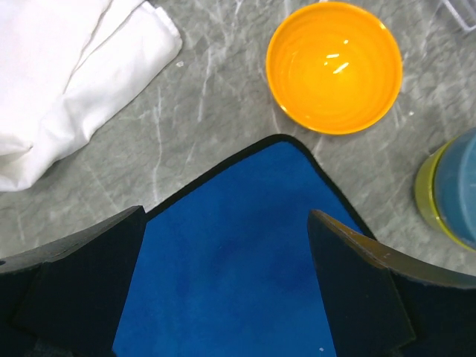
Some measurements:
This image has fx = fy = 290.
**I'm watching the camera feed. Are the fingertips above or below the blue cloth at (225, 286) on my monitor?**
above

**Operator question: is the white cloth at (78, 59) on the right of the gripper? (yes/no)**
no

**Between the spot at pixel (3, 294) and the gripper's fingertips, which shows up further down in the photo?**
the spot at pixel (3, 294)

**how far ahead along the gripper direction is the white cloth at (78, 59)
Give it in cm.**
about 20.0 centimetres

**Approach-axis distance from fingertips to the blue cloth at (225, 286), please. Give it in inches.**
about 0.8 inches

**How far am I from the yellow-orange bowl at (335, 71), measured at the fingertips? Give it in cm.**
about 22.2 centimetres

